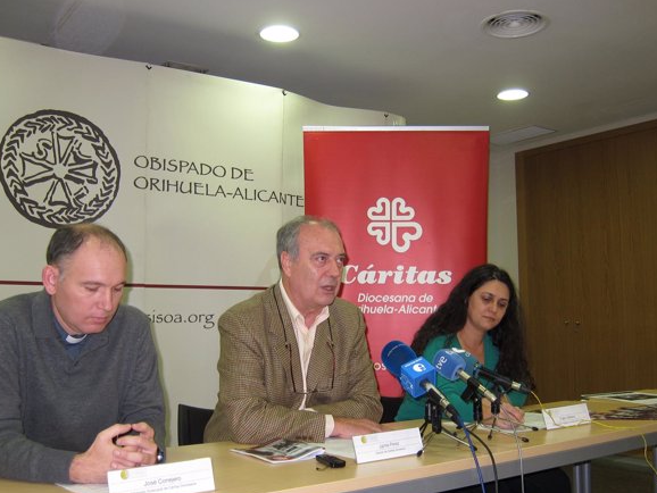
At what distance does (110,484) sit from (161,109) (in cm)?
322

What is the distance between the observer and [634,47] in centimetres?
448

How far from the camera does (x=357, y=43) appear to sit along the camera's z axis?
173 inches

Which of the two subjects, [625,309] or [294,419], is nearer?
[294,419]

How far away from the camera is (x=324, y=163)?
4.08m

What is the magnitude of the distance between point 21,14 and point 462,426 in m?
3.63

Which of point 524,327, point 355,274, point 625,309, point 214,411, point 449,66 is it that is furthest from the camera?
point 625,309

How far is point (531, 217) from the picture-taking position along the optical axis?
7063mm

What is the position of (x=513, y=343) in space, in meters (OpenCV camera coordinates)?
(0.86, 0.45, 3.14)

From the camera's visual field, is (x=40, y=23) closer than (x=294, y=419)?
No

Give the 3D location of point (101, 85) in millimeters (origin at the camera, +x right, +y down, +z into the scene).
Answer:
(-1335, -947, 4057)

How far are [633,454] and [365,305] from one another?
3516 mm

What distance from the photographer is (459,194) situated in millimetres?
4078

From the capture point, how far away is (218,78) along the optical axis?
445cm

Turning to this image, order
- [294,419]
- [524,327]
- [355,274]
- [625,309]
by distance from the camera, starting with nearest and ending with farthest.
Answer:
[294,419] → [524,327] → [355,274] → [625,309]

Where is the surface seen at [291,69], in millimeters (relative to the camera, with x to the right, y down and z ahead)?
(-265, -1271, 4919)

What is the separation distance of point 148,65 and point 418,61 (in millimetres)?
1806

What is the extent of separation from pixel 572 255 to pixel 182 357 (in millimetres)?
4138

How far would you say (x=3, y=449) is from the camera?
161 cm

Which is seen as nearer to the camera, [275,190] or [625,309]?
[275,190]

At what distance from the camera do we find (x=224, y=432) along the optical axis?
2.28 metres

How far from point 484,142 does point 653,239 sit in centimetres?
279

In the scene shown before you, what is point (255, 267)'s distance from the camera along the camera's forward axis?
14.7ft
